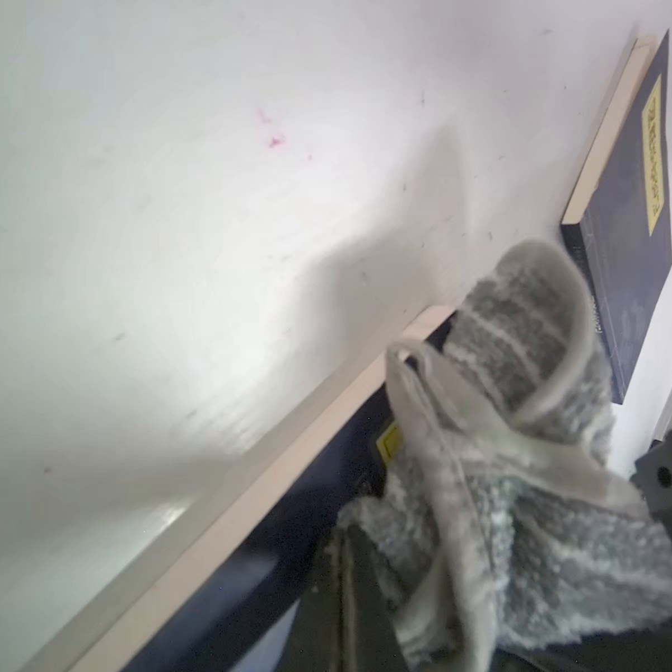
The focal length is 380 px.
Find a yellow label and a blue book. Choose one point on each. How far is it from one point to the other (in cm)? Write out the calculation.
Yellow label: at (653, 110), depth ≈ 23.9 cm
Blue book: at (615, 222), depth ≈ 22.0 cm
Gap in the image plane ≈ 8.2 cm
Depth gap = 23.9 - 22.0 = 1.9 cm
Straight-line distance = √(gap in the image plane² + depth gap²) = √(8.2² + 1.9²) = 8.4 cm
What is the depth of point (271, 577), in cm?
8.5
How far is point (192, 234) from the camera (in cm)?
7.4
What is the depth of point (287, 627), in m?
0.089
